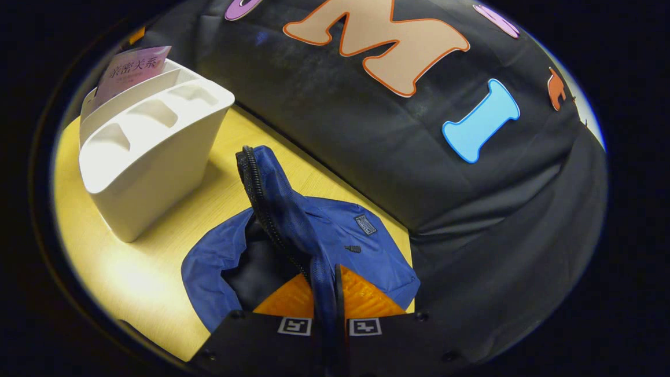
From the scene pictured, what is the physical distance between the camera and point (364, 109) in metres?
0.44

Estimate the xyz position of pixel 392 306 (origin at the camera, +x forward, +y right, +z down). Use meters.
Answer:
(0.078, 0.031, 0.072)

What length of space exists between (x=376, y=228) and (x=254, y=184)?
0.964ft

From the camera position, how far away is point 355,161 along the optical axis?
1.791ft

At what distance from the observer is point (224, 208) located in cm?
30.6

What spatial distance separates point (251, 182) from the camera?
119 mm

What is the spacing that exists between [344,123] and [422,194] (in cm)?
35.4

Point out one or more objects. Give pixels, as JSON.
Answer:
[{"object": "bag", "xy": [319, 237]}, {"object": "tabletop", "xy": [135, 278]}]

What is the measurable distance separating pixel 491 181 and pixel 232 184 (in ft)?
2.45

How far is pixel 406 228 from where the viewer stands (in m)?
0.69

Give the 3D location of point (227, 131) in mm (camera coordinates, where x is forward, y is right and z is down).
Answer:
(437, -302, -184)

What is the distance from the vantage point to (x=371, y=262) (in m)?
0.29

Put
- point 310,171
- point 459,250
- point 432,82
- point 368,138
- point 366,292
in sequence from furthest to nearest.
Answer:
point 459,250, point 310,171, point 368,138, point 432,82, point 366,292

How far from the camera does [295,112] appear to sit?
1.588ft

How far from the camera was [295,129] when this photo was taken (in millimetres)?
525

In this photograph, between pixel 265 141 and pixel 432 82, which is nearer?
pixel 432 82

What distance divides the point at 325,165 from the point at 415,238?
1.606ft

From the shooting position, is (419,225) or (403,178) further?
(419,225)
